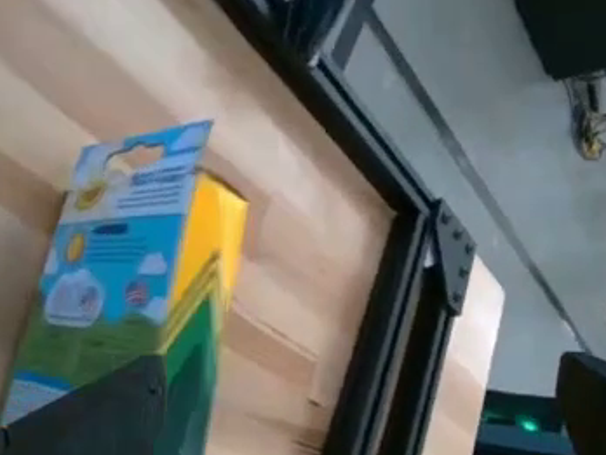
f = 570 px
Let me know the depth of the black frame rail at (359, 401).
12.8 inches
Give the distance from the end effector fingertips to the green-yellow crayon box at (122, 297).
3.5 inches
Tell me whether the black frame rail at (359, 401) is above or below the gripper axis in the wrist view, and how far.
down: 4.9 inches
